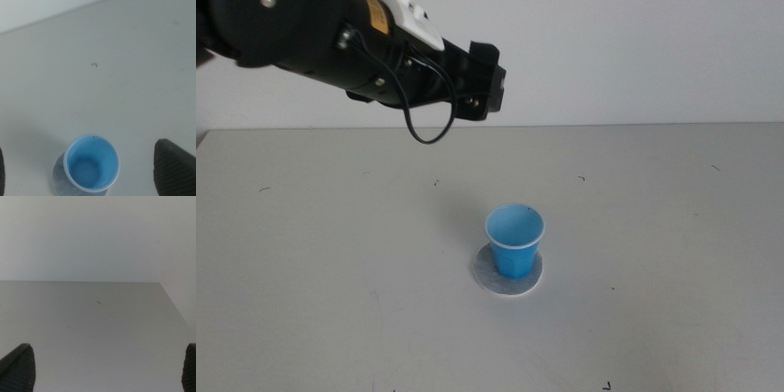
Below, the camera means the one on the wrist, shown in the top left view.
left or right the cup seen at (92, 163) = right
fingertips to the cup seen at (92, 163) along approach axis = 214 millimeters
